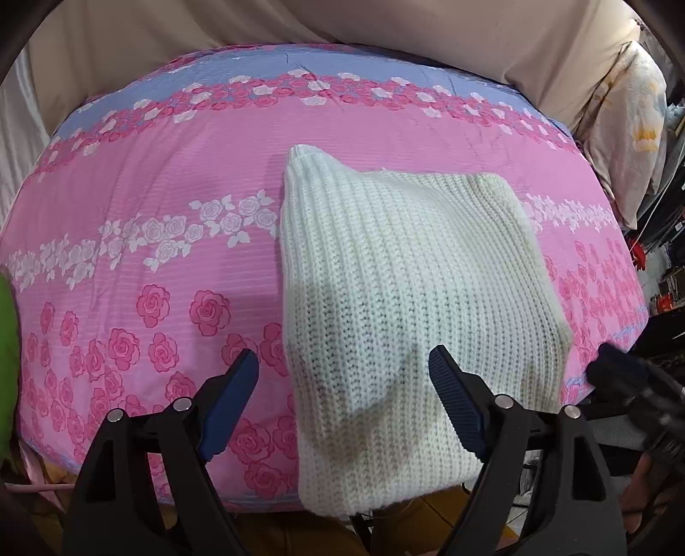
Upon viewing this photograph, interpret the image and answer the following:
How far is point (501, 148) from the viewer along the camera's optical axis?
1.160 ft

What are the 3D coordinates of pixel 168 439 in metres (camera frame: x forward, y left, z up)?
(0.051, 0.048, -0.045)

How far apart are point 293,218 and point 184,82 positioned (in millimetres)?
440

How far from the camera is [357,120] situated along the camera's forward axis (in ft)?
1.014

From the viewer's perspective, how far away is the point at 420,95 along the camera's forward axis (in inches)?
14.83

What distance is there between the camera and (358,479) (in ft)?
0.387

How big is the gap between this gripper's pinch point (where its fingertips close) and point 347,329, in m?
0.014

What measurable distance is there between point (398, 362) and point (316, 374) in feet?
0.152

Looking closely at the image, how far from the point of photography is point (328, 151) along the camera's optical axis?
27.5cm

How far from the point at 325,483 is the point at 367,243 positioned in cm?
15.0

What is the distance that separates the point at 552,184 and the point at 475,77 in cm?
38.0

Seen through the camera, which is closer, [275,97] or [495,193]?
[495,193]

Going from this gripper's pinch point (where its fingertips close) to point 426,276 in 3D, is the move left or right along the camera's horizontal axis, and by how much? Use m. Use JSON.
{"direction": "right", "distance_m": 0.054}

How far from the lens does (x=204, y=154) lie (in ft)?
0.825

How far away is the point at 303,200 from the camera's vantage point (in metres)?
0.186

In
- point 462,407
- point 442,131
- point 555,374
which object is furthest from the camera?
point 442,131

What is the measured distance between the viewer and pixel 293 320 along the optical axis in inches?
5.88

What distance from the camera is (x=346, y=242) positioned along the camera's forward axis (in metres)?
0.165

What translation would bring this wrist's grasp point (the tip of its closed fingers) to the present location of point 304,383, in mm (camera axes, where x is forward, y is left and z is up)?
(8, 21, -24)

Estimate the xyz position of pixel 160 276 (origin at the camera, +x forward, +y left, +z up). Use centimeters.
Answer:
(19.2, 16.0, 0.1)

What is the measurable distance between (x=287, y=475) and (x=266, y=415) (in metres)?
0.050

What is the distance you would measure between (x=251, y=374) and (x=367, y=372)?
0.064 m

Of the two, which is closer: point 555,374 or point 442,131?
point 555,374

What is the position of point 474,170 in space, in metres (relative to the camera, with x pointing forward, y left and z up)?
(0.307, -0.181, 0.149)

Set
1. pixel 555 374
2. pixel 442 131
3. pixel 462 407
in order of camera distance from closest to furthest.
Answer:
pixel 462 407 → pixel 555 374 → pixel 442 131

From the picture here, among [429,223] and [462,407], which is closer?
[462,407]

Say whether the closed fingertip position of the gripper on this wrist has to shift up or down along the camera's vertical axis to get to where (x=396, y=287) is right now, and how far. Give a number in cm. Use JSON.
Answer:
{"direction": "up", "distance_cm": 2.9}
